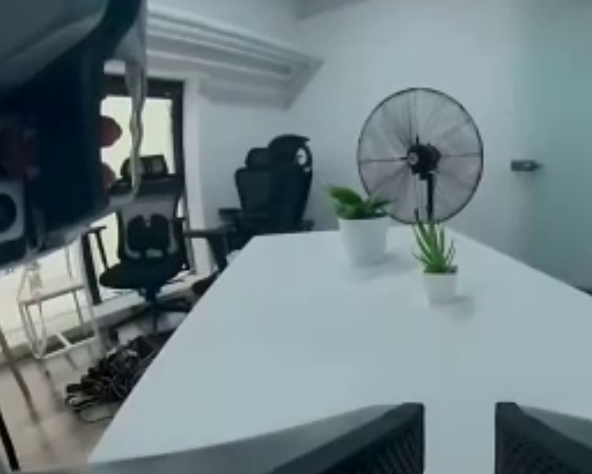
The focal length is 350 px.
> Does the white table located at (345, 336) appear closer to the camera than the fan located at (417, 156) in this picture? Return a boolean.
true
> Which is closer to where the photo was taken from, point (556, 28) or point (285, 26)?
point (556, 28)
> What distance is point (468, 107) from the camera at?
approximately 2.22 m
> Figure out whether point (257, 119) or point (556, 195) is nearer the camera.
point (556, 195)
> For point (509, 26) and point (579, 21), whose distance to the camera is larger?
point (509, 26)
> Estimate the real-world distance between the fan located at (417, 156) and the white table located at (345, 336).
approximately 1.66 m
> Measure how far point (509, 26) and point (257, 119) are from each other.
approximately 2.34 m
